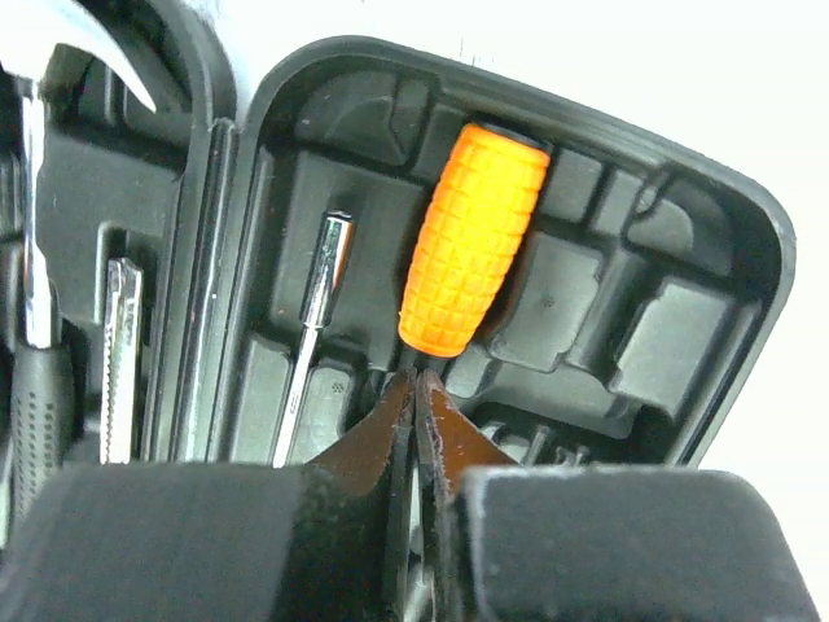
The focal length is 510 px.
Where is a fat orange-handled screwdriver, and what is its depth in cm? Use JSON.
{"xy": [479, 213], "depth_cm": 11.9}
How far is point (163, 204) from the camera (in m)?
0.125
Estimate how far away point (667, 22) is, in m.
0.127
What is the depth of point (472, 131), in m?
0.118
